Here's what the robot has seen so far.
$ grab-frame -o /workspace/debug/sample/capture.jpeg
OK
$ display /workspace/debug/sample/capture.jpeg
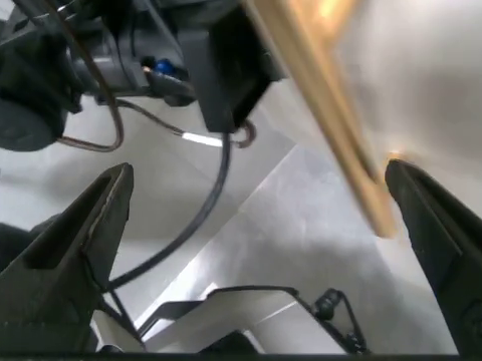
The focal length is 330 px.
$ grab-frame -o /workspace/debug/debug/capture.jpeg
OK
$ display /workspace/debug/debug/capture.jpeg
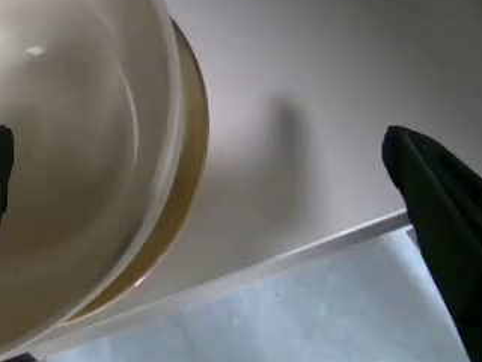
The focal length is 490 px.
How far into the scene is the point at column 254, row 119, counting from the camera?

Approx. 226 mm

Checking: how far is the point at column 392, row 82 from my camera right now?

Approx. 221 mm

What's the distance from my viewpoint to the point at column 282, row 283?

Approx. 610 mm

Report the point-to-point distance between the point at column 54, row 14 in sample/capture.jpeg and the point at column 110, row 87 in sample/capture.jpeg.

Approx. 51 mm

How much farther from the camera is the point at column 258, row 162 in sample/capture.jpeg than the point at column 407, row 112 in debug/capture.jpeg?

647 mm

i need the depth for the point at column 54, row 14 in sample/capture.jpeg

Approx. 193 mm

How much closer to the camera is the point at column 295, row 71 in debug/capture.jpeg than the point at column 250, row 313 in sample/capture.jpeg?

311 mm

